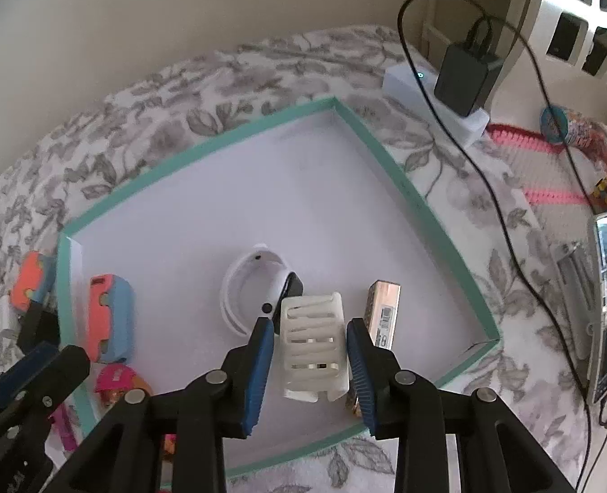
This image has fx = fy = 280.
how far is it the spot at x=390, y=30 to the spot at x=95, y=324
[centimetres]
roughly 54.0 centimetres
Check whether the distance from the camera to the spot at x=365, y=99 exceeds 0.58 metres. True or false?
false
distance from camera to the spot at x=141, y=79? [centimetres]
roughly 33.5 centimetres
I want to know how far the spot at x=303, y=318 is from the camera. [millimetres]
roughly 119 millimetres
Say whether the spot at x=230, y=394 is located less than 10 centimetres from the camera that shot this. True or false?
true
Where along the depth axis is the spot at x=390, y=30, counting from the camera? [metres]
roughly 0.335 metres
